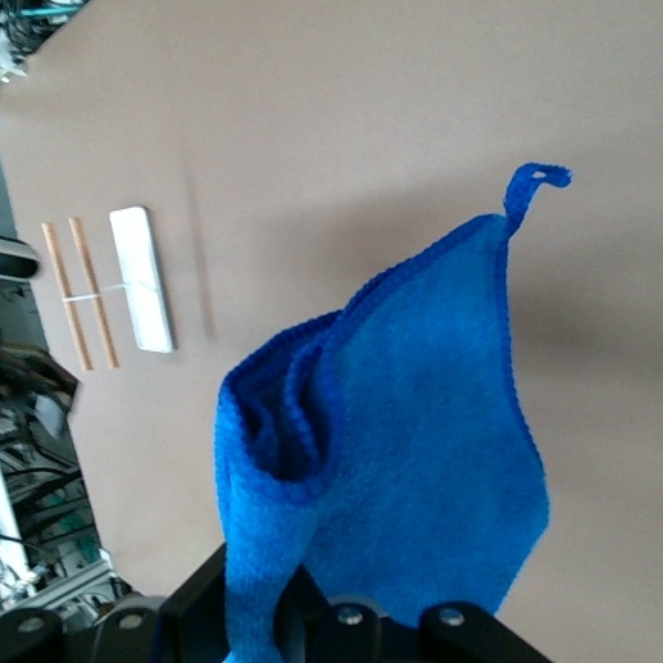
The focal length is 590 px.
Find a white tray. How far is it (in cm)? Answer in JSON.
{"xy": [141, 280], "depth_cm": 102.0}
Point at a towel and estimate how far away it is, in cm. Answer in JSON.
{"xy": [399, 445], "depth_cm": 18.2}
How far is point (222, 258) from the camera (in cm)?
84.1
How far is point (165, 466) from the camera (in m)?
1.165
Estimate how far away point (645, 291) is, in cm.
44.9
